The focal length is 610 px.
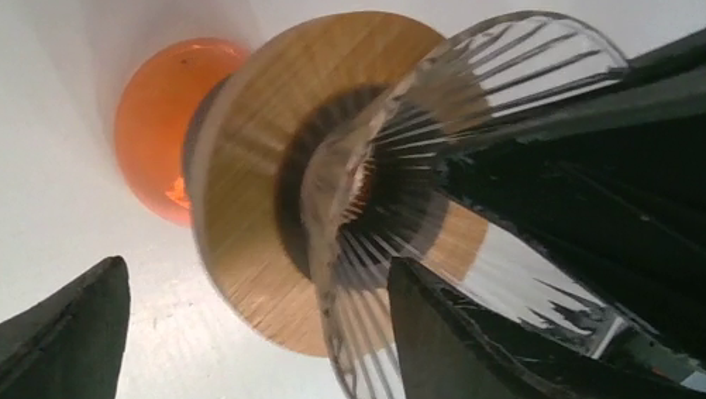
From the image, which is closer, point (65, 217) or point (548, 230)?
point (548, 230)

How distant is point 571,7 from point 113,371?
1.180 ft

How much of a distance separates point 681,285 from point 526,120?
5.1 cm

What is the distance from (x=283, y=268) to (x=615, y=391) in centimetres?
10.5

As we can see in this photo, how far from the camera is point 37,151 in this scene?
9.89 inches

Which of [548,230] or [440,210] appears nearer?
[548,230]

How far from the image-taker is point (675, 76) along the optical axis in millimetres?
140

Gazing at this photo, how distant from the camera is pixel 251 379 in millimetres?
331

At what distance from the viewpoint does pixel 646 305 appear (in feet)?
0.483

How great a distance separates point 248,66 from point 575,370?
0.351 ft

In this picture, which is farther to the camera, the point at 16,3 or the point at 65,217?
the point at 65,217

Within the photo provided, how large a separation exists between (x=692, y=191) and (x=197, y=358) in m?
0.248

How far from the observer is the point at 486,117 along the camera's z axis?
174 mm

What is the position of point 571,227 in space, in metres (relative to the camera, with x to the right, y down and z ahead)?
(0.051, 0.007, 0.153)

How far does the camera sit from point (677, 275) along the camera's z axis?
5.66 inches

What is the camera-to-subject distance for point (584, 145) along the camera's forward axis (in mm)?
142

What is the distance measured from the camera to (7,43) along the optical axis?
23.7 centimetres

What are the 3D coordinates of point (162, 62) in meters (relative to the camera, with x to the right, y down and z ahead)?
(-0.088, -0.063, 0.269)

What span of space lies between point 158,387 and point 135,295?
0.053 metres

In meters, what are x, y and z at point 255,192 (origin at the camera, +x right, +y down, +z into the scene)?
(-0.026, -0.002, 0.158)

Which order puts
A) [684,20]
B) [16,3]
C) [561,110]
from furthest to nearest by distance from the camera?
[684,20] > [16,3] > [561,110]

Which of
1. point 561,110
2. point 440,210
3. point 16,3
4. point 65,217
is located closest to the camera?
point 561,110

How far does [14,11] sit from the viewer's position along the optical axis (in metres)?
0.236
